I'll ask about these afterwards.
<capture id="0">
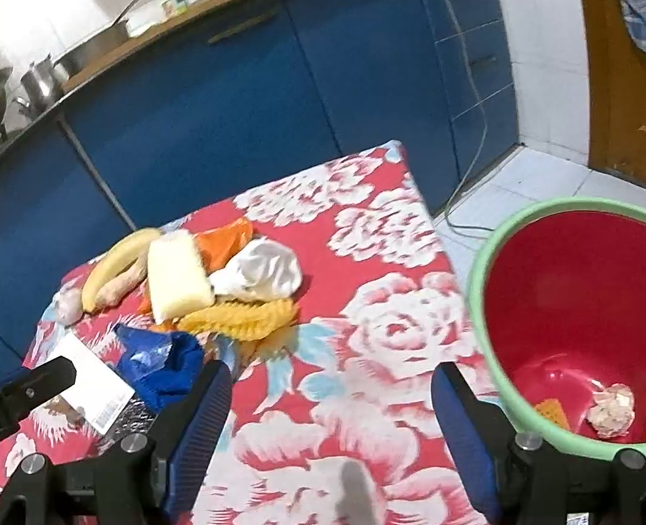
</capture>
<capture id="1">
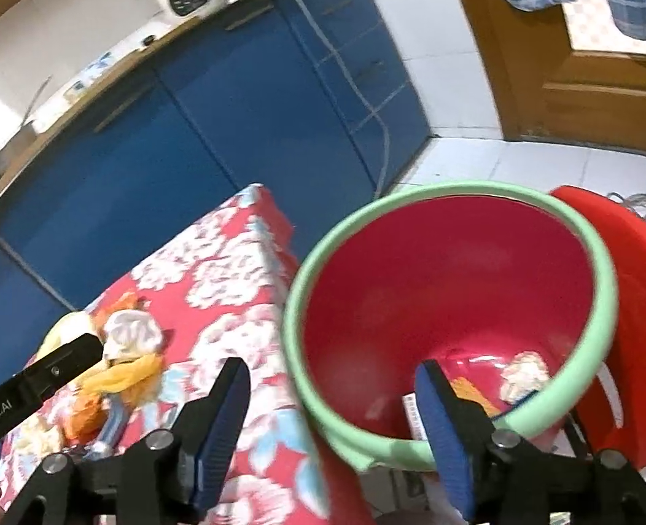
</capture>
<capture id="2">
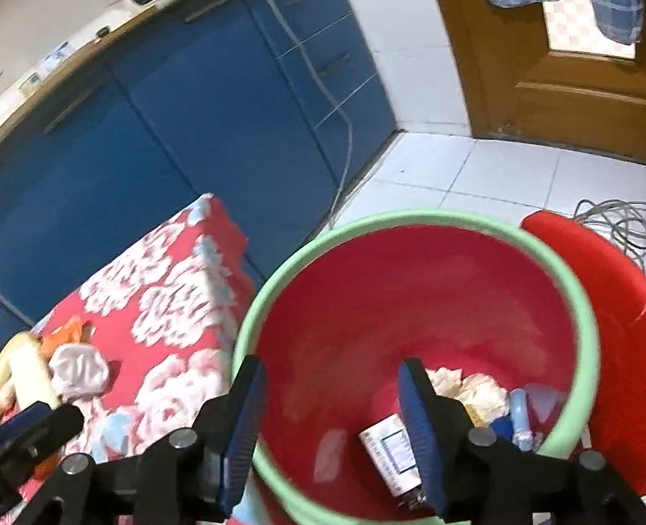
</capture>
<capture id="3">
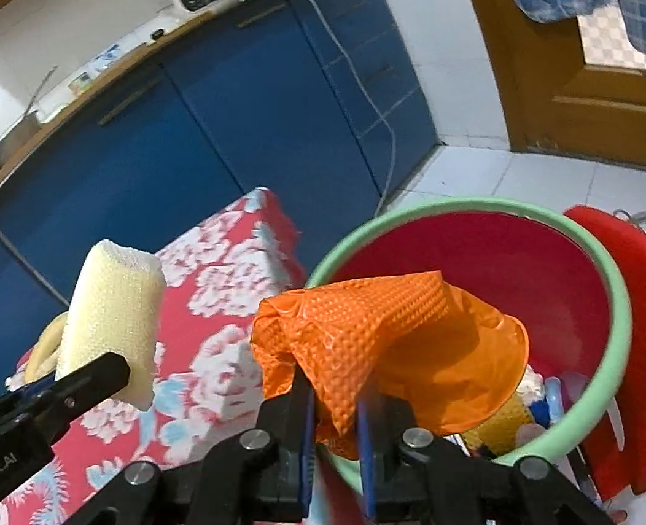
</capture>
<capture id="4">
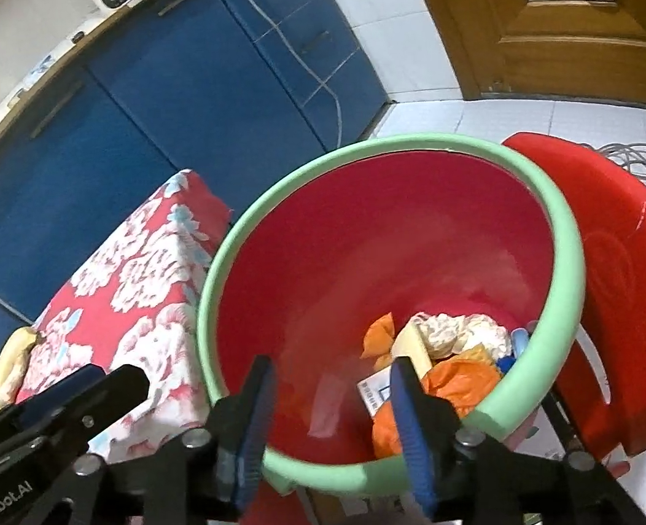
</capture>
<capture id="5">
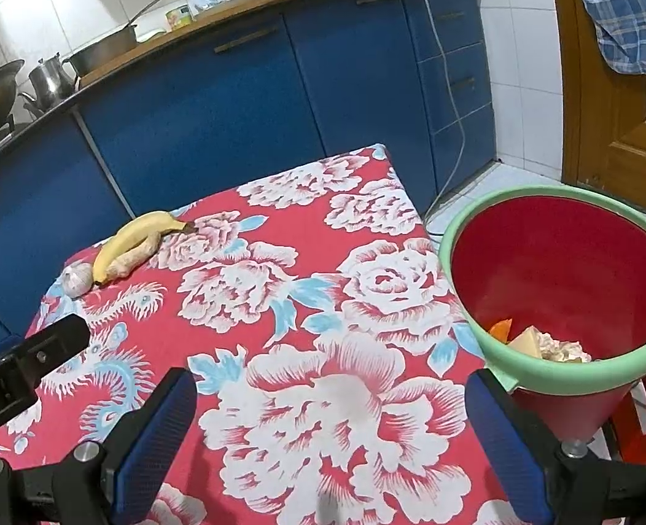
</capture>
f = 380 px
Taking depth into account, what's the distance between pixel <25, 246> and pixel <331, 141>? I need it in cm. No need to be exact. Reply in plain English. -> The vector from pixel <25, 246> to pixel <331, 141> has a length of 74 centimetres.
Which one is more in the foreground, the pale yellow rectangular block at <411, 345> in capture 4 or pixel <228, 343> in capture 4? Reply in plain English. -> From the camera's viewpoint, the closer of the pale yellow rectangular block at <411, 345> in capture 4 and pixel <228, 343> in capture 4 is pixel <228, 343> in capture 4.
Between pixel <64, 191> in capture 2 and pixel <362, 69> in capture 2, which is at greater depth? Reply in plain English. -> Measured from the camera, the farther of pixel <64, 191> in capture 2 and pixel <362, 69> in capture 2 is pixel <362, 69> in capture 2.
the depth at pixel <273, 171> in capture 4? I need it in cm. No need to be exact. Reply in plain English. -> From where the picture was taken, pixel <273, 171> in capture 4 is about 100 centimetres away.
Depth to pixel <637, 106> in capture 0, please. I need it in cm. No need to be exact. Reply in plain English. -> From the look of it, pixel <637, 106> in capture 0 is 76 centimetres from the camera.
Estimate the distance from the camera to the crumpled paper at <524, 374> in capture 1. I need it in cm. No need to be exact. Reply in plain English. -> The camera is separated from the crumpled paper at <524, 374> in capture 1 by 37 centimetres.
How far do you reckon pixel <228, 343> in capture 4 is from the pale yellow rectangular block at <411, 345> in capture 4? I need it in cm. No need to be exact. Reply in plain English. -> Measured point to point, pixel <228, 343> in capture 4 and the pale yellow rectangular block at <411, 345> in capture 4 are 19 centimetres apart.
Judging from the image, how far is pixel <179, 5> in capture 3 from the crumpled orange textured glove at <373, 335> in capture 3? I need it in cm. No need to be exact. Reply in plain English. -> The vector from pixel <179, 5> in capture 3 to the crumpled orange textured glove at <373, 335> in capture 3 has a length of 103 centimetres.
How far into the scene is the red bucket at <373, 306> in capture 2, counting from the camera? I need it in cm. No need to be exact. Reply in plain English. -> From the look of it, the red bucket at <373, 306> in capture 2 is 36 centimetres from the camera.
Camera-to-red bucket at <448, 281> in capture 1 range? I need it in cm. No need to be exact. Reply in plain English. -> From where the picture was taken, the red bucket at <448, 281> in capture 1 is about 39 centimetres away.
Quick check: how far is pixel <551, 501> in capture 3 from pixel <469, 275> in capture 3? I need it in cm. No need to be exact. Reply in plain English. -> Pixel <469, 275> in capture 3 lies at a distance from pixel <551, 501> in capture 3 of about 32 centimetres.
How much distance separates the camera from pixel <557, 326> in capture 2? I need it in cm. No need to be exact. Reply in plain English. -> Measured from the camera, pixel <557, 326> in capture 2 is 22 centimetres away.
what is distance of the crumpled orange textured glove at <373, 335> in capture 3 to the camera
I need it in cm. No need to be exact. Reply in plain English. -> Seen from the camera, the crumpled orange textured glove at <373, 335> in capture 3 lies at a depth of 11 centimetres.
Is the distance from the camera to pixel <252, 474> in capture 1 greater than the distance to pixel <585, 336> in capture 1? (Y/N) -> Y.
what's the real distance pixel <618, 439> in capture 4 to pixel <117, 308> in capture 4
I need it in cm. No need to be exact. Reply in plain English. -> The 3D distance between pixel <618, 439> in capture 4 and pixel <117, 308> in capture 4 comes to 48 centimetres.
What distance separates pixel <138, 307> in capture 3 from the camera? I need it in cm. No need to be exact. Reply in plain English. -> Along the camera's viewing axis, pixel <138, 307> in capture 3 is 18 centimetres out.
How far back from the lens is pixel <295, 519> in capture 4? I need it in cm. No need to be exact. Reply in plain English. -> Relative to the camera, pixel <295, 519> in capture 4 sits at a depth of 20 centimetres.
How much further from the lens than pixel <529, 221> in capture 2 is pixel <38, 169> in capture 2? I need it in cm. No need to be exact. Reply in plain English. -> Behind pixel <529, 221> in capture 2, at a greater camera distance, sits pixel <38, 169> in capture 2, by 22 centimetres.
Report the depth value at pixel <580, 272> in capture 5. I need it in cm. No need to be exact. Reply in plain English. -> Pixel <580, 272> in capture 5 appears at a camera distance of 38 centimetres.
